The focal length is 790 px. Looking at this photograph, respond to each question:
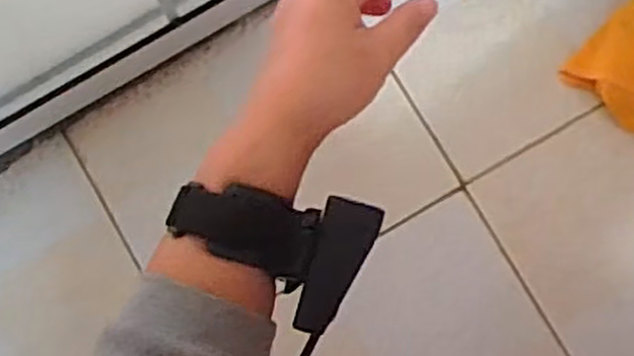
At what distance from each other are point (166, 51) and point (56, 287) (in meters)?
0.249

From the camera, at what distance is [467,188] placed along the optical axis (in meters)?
0.724

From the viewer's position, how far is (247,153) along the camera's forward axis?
1.205 ft

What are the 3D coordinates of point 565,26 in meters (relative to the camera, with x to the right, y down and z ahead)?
(0.219, -0.133, 0.736)

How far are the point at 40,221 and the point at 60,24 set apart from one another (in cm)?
30.5

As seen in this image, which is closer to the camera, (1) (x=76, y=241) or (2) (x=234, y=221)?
(2) (x=234, y=221)

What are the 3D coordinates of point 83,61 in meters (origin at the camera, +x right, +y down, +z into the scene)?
(-0.213, -0.106, 0.712)

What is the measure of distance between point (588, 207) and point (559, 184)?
32 mm

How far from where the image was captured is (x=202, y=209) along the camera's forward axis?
0.367m

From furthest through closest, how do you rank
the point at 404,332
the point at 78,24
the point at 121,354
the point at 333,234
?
the point at 78,24
the point at 404,332
the point at 333,234
the point at 121,354

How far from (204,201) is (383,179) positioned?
353mm

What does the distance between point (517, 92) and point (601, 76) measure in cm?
6.9

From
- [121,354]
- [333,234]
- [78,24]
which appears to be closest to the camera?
[121,354]

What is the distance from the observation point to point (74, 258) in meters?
0.737

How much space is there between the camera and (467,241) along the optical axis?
716mm

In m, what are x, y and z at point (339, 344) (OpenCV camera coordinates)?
(0.019, 0.143, 0.672)

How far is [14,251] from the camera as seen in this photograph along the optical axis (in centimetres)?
72.7

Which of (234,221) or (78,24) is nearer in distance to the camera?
(234,221)

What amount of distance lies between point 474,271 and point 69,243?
1.237ft

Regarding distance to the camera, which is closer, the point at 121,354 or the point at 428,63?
the point at 121,354

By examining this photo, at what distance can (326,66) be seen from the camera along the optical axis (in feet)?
1.257

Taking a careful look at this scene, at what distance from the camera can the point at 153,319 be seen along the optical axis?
351 mm

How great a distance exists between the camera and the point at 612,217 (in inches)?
28.28
